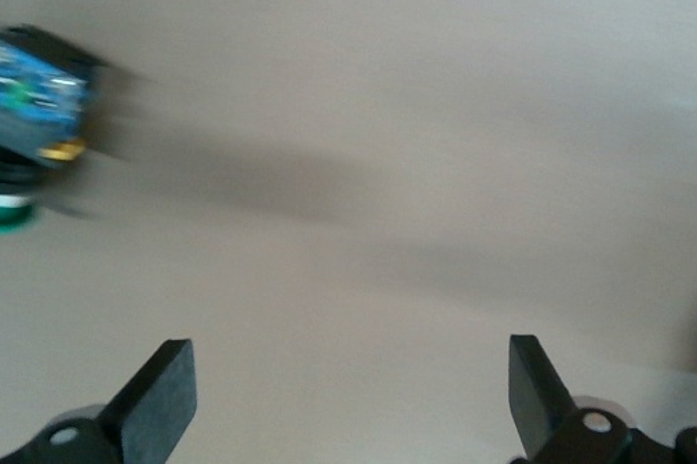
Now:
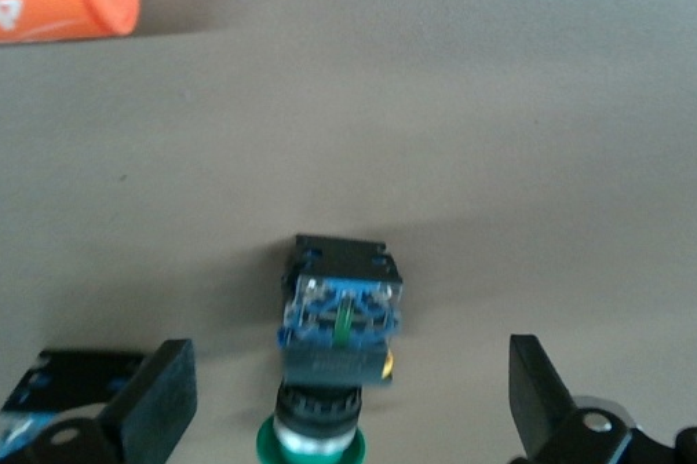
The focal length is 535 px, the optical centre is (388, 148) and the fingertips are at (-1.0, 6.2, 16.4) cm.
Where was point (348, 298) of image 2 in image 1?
[32, 75]
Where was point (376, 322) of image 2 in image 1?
[47, 102]
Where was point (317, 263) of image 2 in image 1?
[16, 37]
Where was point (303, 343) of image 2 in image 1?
out of view
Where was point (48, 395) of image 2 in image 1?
out of view
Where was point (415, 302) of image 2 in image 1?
[122, 125]
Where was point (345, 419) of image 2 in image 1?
[8, 181]
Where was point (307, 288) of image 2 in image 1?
out of view
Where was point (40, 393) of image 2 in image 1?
out of view
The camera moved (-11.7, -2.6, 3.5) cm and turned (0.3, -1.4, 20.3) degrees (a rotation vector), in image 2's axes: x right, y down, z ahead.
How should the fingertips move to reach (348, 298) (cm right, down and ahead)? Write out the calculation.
In image 1: (32, 75)
Lens distortion: small
Corrected for the turn = (32, 75) rotated by (-0.3, 1.4, -20.3) degrees = (48, 203)
Shift in x = 48 - 348 = -300 px
Pixels from centre = 48 - 388 = -340 px
Depth = (focal length * move right - pixels from centre * move ahead) / shift = (535 * (-11.7) - (-340) * 3.5) / (-300) = (-6259.5 - (-1190)) / (-300) = -5069.5 / (-300) = 16.9 cm
Right of the camera = (x - centre x) * depth / focal length = (348 - 388) * 16.9 / 535 = -1.3 cm
Down from the camera = (y - centre y) * depth / focal length = (298 - 148) * 16.9 / 535 = 4.7 cm
Offset = (right, down, depth) - fingertips = (-1.3, 4.7, 16.9) - (-1.0, 6.2, 16.4) = (-0.3, -1.5, 0.5) cm
Would closing now pinch that exact spot? maybe
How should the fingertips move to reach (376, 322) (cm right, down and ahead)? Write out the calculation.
In image 1: (47, 102)
Lens distortion: small
Corrected for the turn = (47, 102) rotated by (-0.3, 1.4, -20.3) degrees = (70, 222)
Shift in x = 70 - 376 = -306 px
Pixels from centre = 70 - 388 = -318 px
Depth = (focal length * move right - pixels from centre * move ahead) / shift = (535 * (-11.7) - (-318) * 3.5) / (-306) = (-6259.5 - (-1113)) / (-306) = -5146.5 / (-306) = 16.8 cm
Right of the camera = (x - centre x) * depth / focal length = (376 - 388) * 16.8 / 535 = -0.4 cm
Down from the camera = (y - centre y) * depth / focal length = (322 - 148) * 16.8 / 535 = 5.5 cm
Offset = (right, down, depth) - fingertips = (-0.4, 5.5, 16.8) - (-1.0, 6.2, 16.4) = (0.6, -0.7, 0.4) cm
Would closing now pinch that exact spot? yes
